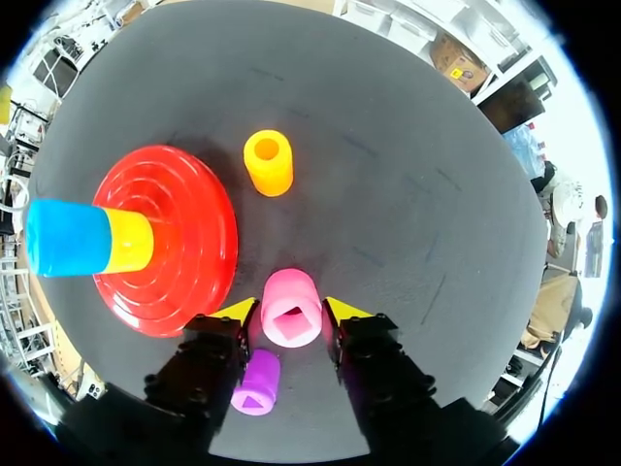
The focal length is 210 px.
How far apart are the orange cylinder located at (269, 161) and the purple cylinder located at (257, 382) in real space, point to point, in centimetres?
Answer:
Approximately 14.3cm.
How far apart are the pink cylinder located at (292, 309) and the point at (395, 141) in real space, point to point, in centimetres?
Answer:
Approximately 16.4cm.
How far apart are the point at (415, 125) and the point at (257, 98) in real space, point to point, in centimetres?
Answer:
Approximately 15.6cm.
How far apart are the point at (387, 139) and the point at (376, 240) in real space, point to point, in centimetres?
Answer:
Approximately 9.2cm.
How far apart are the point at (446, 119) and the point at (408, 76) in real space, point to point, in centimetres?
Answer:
Approximately 6.9cm.
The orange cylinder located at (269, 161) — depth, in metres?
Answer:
That's 0.106m.
